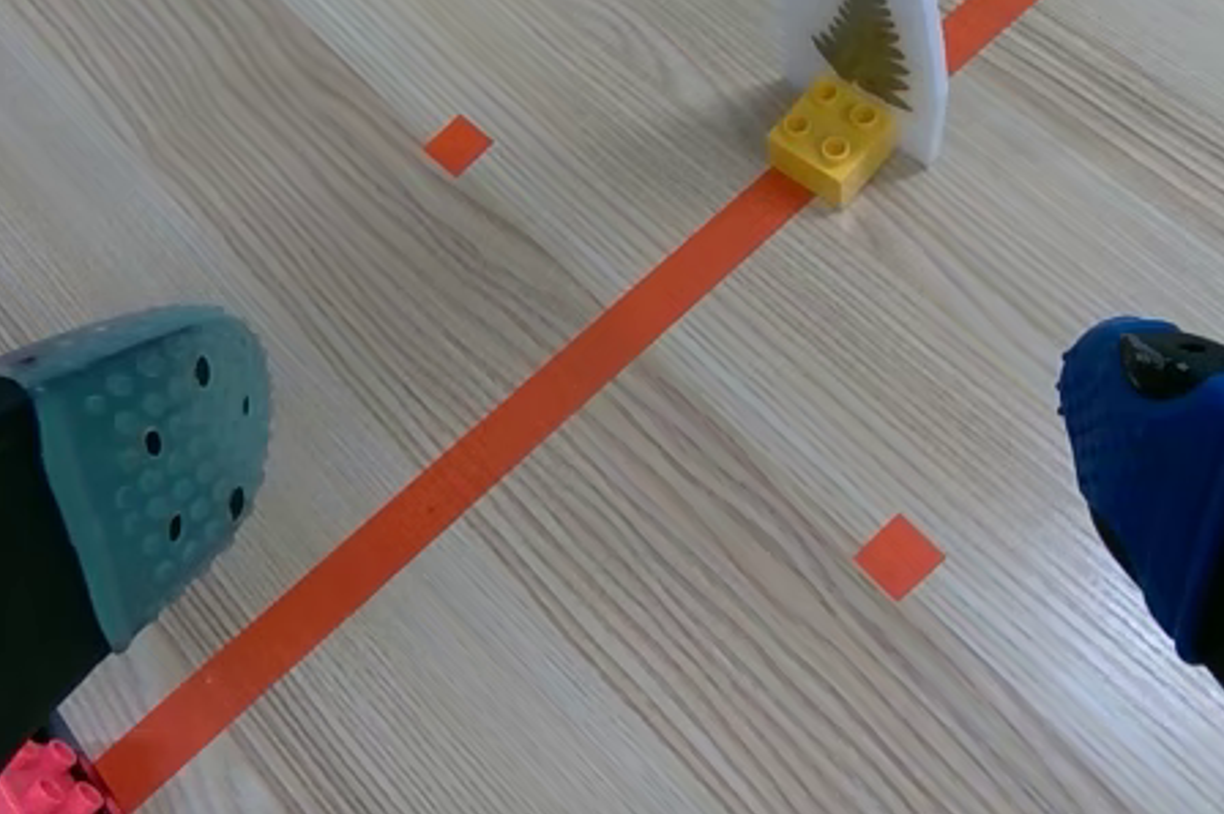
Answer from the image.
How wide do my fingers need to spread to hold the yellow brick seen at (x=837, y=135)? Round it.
4 cm
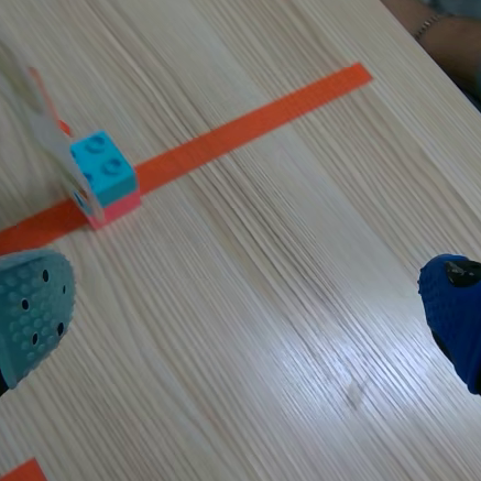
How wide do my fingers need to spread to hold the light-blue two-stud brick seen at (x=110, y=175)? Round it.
2 cm
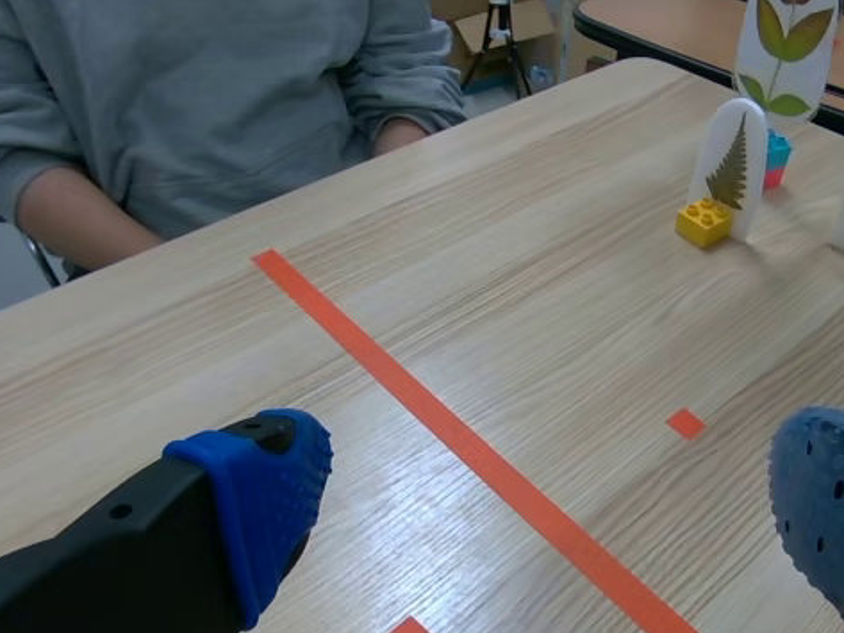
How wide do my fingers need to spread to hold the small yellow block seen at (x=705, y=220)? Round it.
4 cm
